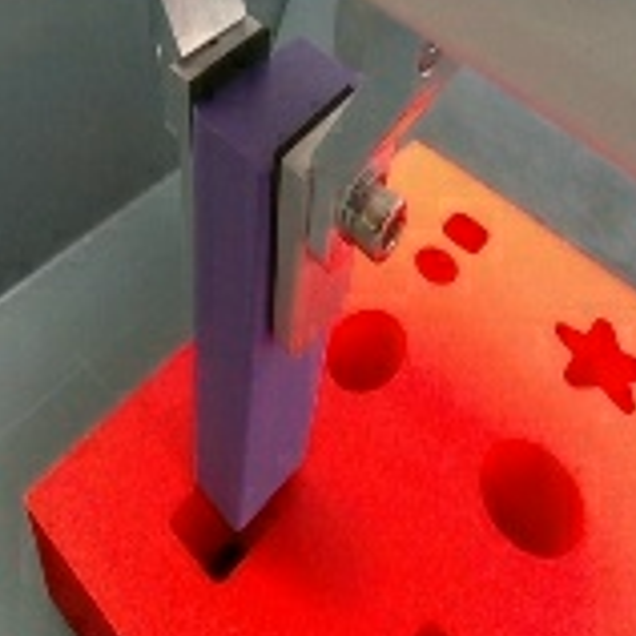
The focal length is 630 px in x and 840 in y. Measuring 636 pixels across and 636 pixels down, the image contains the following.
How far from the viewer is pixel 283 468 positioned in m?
0.193

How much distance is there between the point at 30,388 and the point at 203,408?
0.444 ft

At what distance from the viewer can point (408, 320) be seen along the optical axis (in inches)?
10.11

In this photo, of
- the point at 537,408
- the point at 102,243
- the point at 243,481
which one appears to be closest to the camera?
the point at 243,481

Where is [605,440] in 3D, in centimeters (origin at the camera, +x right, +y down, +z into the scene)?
(10.3, 3.4, 23.9)

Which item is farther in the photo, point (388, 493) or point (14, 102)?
point (14, 102)

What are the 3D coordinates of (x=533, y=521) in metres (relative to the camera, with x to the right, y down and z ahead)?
(0.079, 0.057, 0.241)

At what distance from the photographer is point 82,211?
32.1 cm

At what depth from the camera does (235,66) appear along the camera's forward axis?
135 mm

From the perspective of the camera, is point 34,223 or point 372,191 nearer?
point 372,191

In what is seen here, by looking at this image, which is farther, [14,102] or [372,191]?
[14,102]

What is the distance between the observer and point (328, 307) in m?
0.149

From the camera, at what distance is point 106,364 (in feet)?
0.925

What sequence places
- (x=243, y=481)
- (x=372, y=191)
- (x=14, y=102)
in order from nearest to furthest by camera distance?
(x=372, y=191) → (x=243, y=481) → (x=14, y=102)

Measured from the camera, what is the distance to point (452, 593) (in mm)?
194

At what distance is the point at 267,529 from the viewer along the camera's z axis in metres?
0.196

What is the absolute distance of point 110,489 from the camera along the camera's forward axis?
0.193m

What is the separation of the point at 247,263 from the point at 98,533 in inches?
3.66

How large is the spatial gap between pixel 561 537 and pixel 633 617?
0.031 metres

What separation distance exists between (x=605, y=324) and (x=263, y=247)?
19.2 cm

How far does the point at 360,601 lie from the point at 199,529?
0.189ft

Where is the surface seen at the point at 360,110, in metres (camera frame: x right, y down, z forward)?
(0.007, -0.026, 0.111)
